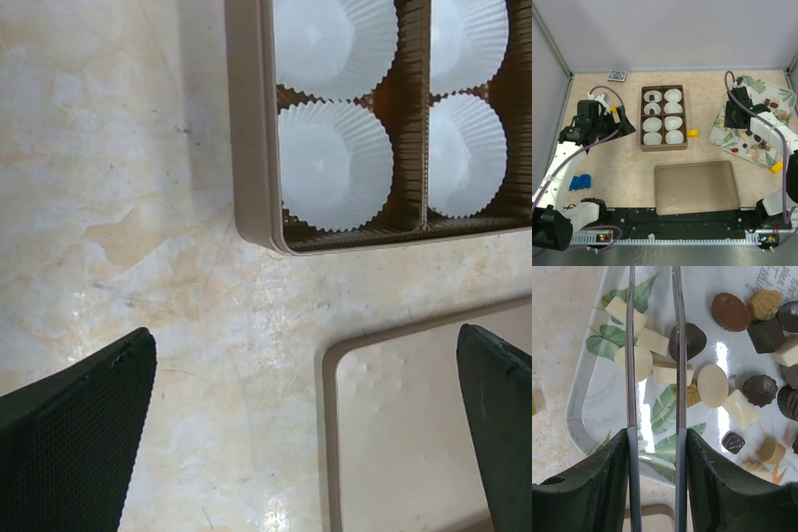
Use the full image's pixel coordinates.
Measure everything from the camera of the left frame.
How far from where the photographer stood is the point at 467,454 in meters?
0.421

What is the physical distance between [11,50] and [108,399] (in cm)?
21.1

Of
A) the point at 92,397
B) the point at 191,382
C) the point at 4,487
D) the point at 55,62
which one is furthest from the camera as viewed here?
the point at 191,382

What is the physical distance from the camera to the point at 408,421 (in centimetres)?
39.0

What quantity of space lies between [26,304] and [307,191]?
16.7 centimetres

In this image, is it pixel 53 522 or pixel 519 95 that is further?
pixel 519 95

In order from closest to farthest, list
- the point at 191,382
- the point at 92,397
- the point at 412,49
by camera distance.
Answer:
the point at 92,397
the point at 412,49
the point at 191,382

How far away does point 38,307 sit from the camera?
0.925 ft

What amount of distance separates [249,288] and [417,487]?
221 millimetres

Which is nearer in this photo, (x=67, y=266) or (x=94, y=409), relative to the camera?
(x=94, y=409)

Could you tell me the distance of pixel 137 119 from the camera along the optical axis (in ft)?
0.930

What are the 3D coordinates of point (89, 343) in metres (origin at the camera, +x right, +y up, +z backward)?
(-0.095, -0.042, -0.295)

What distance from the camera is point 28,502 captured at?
0.084m

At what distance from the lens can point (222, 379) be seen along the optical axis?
0.329 m

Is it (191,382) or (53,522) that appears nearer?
(53,522)

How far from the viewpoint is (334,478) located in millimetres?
369

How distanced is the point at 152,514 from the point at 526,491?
0.279 metres

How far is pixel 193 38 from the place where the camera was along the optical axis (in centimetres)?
28.7

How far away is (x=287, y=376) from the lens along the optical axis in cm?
34.6

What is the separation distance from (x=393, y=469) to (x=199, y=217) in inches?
9.54

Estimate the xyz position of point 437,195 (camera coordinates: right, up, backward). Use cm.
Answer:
(11.2, 4.6, -33.8)

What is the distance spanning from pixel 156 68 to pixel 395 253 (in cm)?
19.2

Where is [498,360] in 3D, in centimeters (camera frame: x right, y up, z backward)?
(5.2, -2.1, -11.4)
